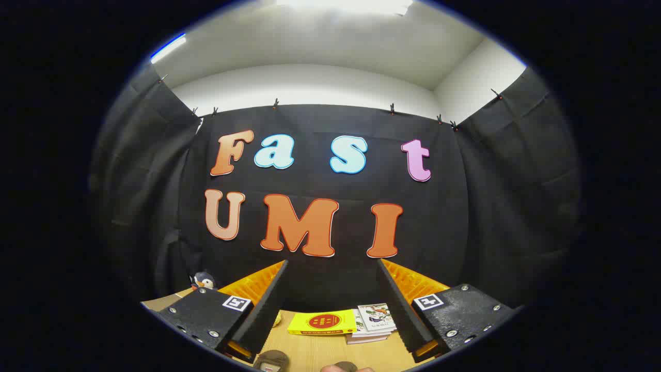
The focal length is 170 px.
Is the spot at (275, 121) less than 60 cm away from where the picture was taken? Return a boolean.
False
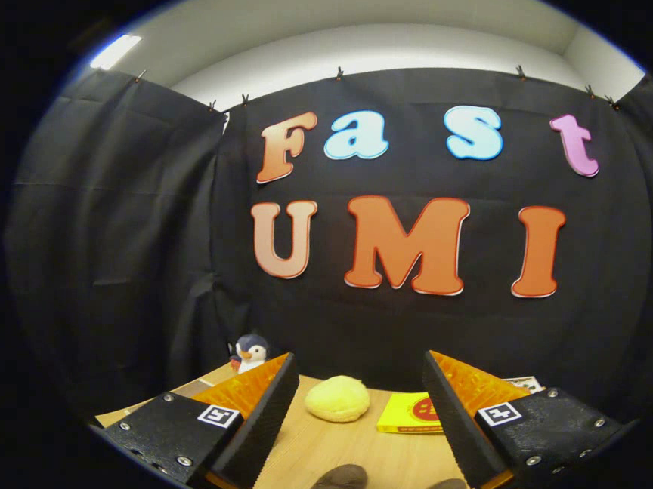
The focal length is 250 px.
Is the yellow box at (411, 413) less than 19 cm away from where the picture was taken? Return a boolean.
False
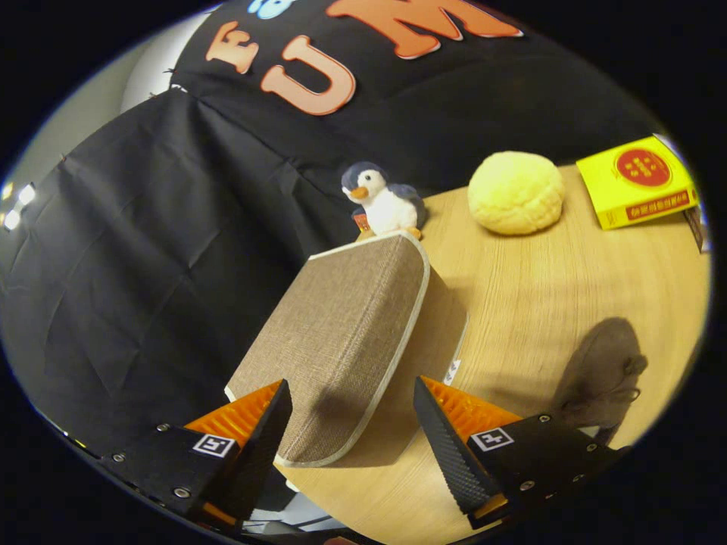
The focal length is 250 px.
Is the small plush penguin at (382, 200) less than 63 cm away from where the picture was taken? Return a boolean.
True
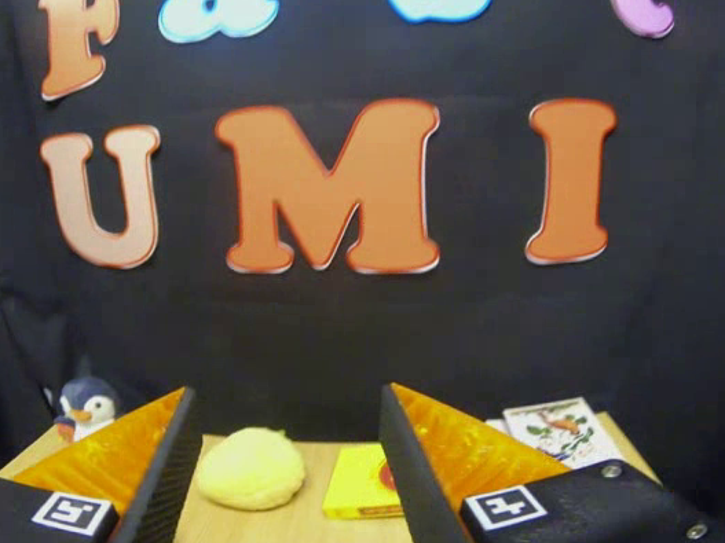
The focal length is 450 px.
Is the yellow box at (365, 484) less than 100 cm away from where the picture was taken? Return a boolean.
True
